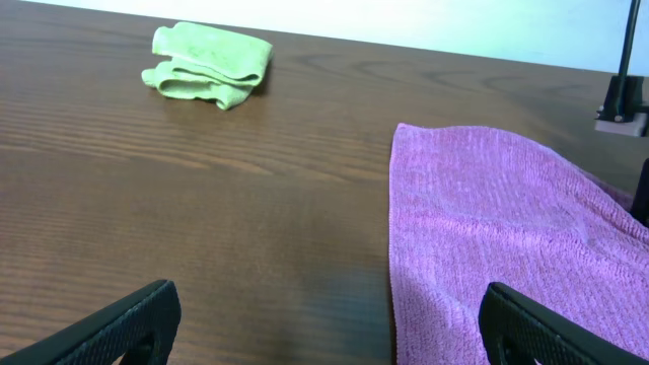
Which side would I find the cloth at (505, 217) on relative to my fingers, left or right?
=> Right
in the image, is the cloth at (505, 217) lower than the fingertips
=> No
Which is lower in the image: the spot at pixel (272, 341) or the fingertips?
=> The spot at pixel (272, 341)
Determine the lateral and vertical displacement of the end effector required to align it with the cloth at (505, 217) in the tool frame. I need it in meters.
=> Right 0.170 m; down 0.094 m
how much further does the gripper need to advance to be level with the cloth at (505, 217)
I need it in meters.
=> 0.195 m
